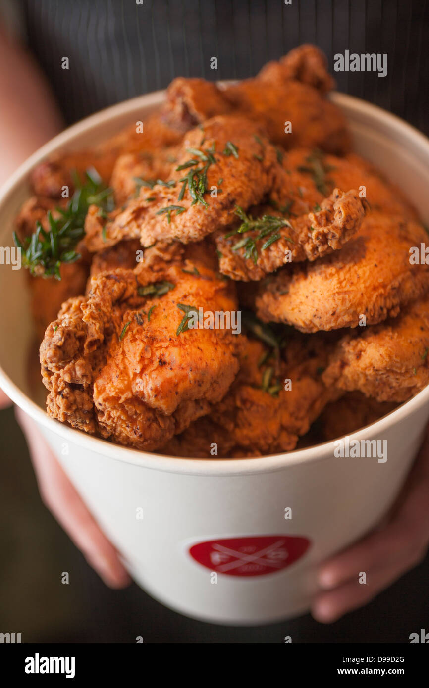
Quick one: depth of the red logo sticker at (250, 555)? Give it in cm.
=> 44.5 centimeters.
Figure out whether the rosemary sprig at (64, 228) or the fried chicken piece at (140, 351) is nearer the camera.
=> The fried chicken piece.
how about the spot at pixel (353, 411), is it farther than 62 centimeters from the camera
=> No.
How far does the camera sit from the spot at pixel (127, 245)? Give it in cm.
=> 42.2 centimeters.
How far into the scene is the spot at pixel (94, 340), counting from the camera? Give it in cm.
=> 37.9 centimeters.
Give the depth of the spot at pixel (315, 347) relative to the camera. Give it in cm.
=> 42.1 centimeters.
Work out how far the rosemary sprig at (64, 228) is from the spot at pixel (94, 340). Give it in cm.
=> 9.2 centimeters.
